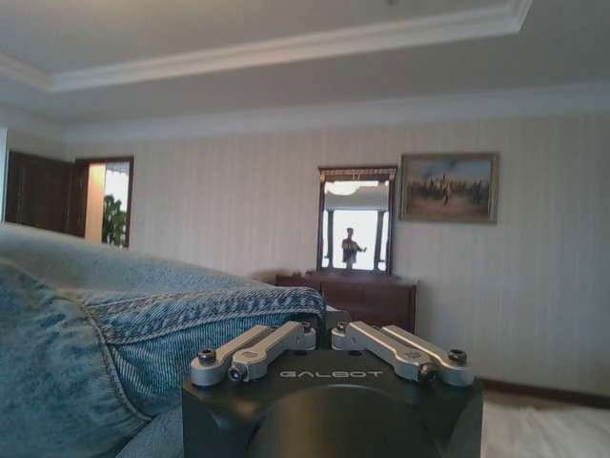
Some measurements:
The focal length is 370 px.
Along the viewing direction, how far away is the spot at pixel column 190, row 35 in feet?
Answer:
Depth: 8.9 feet.
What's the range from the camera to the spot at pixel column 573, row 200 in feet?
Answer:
Approximately 9.7 feet.
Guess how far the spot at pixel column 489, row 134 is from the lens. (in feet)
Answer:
I'd say 10.5 feet.
